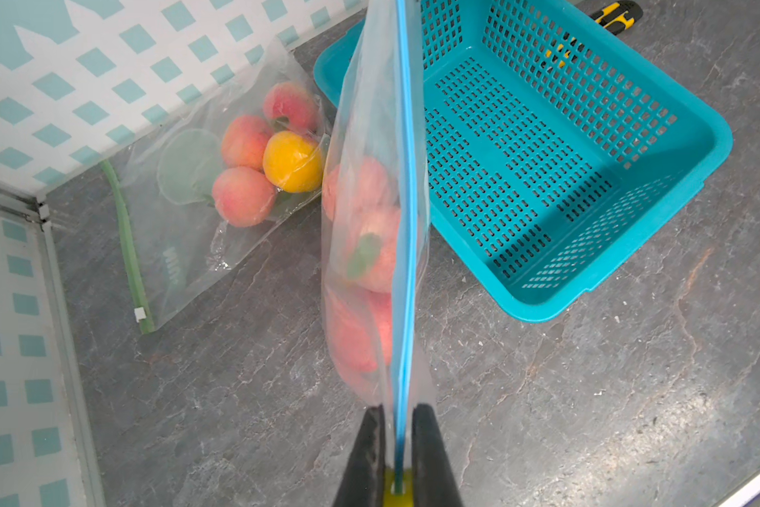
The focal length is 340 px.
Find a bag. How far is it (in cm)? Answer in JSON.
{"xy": [198, 201], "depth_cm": 46.9}
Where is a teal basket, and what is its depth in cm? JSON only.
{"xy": [574, 146], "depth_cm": 43.4}
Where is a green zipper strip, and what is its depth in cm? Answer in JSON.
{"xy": [136, 289], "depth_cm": 43.2}
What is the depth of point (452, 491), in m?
0.067
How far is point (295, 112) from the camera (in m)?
0.426
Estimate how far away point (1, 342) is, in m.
0.424
